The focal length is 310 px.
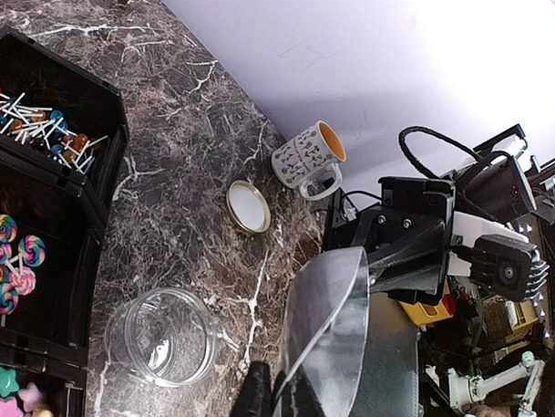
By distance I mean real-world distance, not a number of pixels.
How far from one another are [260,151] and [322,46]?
0.287 meters

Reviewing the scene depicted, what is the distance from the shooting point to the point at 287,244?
51.9 centimetres

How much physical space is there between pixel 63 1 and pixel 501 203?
621 millimetres

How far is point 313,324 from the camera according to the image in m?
0.092

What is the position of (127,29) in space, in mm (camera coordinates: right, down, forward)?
(-251, -300, 425)

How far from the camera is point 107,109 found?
0.270 metres

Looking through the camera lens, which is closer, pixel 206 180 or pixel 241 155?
pixel 206 180

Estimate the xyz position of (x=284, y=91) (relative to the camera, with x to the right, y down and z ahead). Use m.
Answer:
(0.018, -0.275, 0.706)

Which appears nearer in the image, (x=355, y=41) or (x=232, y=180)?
(x=232, y=180)

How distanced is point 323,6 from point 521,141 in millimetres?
477

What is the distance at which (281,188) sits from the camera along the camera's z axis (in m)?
0.581

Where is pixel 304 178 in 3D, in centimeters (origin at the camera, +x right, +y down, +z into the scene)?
(5.1, -5.6, 57.7)

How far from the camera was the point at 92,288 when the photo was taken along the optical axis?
0.213m

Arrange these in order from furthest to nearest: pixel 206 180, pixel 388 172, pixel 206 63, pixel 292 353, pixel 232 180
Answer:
pixel 388 172 > pixel 206 63 > pixel 232 180 > pixel 206 180 > pixel 292 353

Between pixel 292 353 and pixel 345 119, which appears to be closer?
pixel 292 353

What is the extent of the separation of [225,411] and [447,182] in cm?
30.7

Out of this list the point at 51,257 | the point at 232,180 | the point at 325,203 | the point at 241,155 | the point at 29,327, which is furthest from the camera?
the point at 325,203

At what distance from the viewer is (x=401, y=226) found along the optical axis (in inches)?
8.32

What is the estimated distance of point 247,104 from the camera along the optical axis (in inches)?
24.79

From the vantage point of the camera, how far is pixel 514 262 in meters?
0.150

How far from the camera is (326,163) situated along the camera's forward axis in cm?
54.8

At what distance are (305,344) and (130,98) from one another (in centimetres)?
40.6
